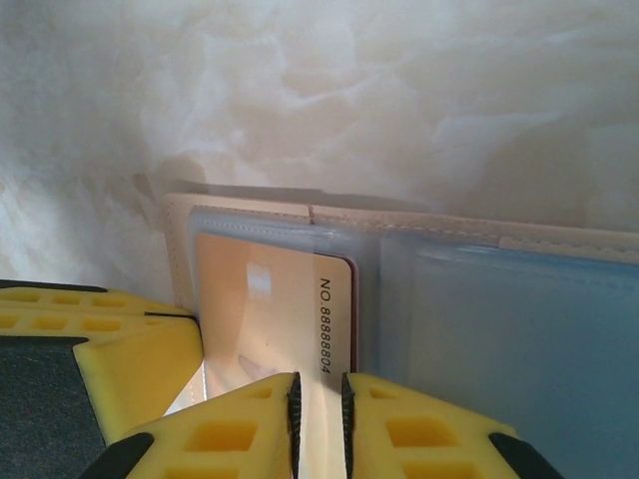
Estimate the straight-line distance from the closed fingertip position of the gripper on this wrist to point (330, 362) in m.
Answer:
0.007

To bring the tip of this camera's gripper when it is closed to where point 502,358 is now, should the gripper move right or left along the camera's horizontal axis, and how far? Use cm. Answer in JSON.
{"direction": "right", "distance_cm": 3.6}

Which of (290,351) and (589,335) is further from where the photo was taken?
(290,351)

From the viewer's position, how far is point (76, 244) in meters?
0.178

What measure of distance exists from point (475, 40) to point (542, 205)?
0.032 meters

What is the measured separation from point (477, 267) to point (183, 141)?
93 mm

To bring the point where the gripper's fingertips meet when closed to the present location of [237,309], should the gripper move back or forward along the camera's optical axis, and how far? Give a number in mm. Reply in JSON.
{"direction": "forward", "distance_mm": 21}

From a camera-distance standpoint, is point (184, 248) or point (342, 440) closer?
point (342, 440)

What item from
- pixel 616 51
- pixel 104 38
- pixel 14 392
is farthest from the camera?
pixel 104 38

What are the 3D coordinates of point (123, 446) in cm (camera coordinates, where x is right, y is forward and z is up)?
(-3.0, 6.0, -3.1)

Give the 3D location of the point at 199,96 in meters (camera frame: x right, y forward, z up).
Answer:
(-0.035, 0.112, 0.042)

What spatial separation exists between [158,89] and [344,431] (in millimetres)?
112

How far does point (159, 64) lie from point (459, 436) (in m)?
0.125

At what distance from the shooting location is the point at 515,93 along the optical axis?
0.227 ft

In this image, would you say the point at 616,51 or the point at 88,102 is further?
the point at 88,102

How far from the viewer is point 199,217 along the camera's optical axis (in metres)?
0.121

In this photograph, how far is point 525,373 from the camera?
77 millimetres

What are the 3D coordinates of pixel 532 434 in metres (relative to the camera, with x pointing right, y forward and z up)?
(0.044, 0.080, -0.039)

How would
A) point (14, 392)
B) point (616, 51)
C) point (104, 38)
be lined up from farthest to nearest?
point (104, 38) > point (14, 392) > point (616, 51)

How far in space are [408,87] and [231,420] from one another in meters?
0.072

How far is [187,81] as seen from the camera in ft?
0.373

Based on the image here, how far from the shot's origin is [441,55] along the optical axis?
7.4 centimetres

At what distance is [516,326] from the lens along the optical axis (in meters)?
0.075

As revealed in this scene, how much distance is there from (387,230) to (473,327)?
0.027 meters

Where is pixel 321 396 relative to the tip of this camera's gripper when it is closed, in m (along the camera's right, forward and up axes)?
(0.000, 0.008, -0.004)

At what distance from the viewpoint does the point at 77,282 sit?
0.615 ft

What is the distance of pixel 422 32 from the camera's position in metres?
0.075
